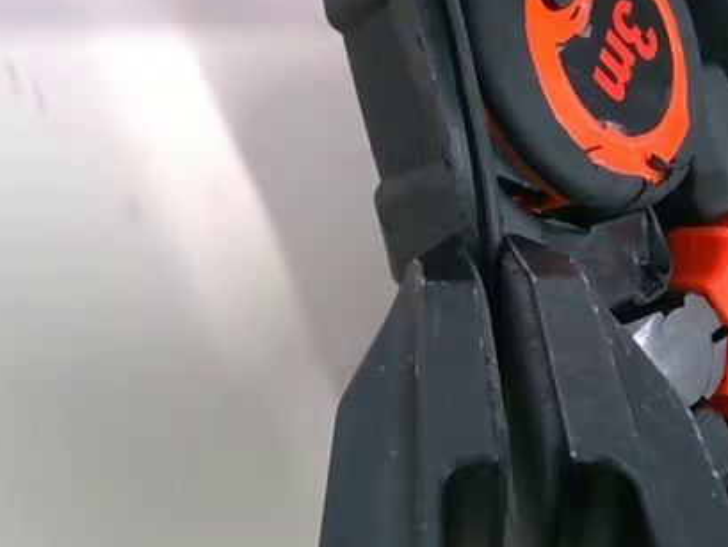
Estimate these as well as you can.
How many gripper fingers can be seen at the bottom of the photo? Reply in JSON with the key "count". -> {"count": 2}
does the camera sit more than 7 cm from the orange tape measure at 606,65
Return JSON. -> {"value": true}
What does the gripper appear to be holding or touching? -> The edge of a black case
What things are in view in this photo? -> There is an orange and black tape measure in a black case, a grey metal piece, some orange-red parts, a pale surface and the dark gripper fingers.
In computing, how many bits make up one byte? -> One byte is normally made up of eight bits.
